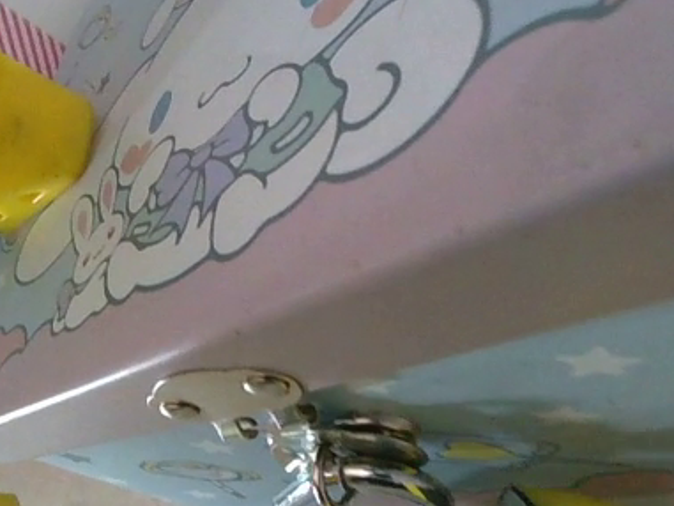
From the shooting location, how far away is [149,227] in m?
0.09

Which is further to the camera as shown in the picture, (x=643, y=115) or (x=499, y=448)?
(x=499, y=448)

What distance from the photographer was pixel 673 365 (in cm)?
6.9

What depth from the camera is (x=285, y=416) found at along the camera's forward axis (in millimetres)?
85

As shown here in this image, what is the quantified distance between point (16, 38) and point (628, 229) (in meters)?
0.65

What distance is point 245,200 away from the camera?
0.07 meters

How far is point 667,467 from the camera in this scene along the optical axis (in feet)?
0.33

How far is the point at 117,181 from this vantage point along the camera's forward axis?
105 millimetres

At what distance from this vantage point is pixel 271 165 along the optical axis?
70 mm

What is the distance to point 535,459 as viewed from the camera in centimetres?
10.1

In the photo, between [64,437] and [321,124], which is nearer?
[321,124]

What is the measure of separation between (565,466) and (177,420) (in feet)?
0.18

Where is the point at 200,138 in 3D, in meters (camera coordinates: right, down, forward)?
(-0.017, -0.014, 0.086)

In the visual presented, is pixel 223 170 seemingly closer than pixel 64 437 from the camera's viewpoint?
Yes

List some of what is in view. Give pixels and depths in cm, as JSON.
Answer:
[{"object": "silvery hasp", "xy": [222, 395], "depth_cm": 7.7}]

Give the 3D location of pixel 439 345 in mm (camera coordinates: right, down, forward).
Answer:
(9, 8, 65)

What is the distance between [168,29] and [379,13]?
0.199 ft

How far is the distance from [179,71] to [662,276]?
75mm
